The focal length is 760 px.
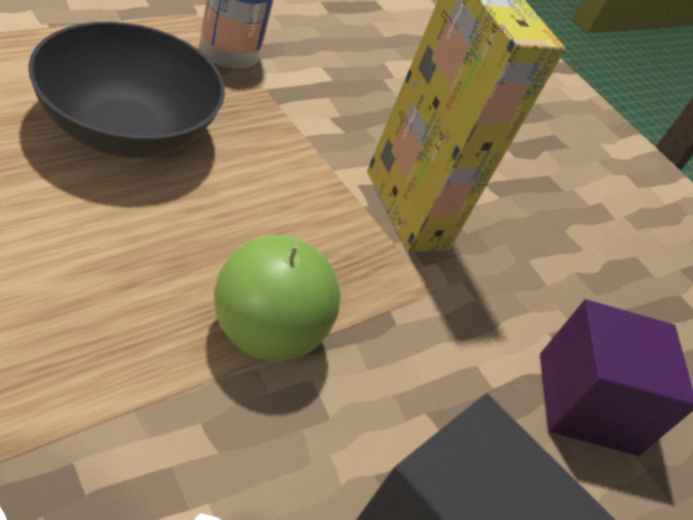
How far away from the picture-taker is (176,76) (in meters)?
0.580

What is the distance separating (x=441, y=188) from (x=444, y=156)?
0.022 m

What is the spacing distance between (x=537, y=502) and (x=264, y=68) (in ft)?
1.488

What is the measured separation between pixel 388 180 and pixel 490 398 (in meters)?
0.245

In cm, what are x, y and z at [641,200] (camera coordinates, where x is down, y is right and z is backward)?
(-5.3, 26.5, -69.4)

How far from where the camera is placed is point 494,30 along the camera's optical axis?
450 millimetres

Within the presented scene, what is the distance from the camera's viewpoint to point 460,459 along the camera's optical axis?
342 millimetres

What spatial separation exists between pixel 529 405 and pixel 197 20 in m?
0.445

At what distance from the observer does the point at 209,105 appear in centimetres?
55.5

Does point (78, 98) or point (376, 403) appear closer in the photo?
point (376, 403)

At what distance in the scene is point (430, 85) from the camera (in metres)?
0.515

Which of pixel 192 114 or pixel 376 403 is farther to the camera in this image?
pixel 192 114

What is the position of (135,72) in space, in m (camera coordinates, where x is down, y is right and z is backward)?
(-0.146, -0.164, -0.580)

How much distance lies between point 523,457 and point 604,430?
0.476 feet

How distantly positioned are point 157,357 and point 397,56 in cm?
43.3

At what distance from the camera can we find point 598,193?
0.682 metres

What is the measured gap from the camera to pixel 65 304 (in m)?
0.438

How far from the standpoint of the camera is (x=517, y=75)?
1.484 feet

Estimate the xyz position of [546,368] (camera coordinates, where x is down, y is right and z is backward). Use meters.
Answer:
(0.072, 0.132, -0.509)

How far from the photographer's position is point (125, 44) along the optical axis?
0.573 meters
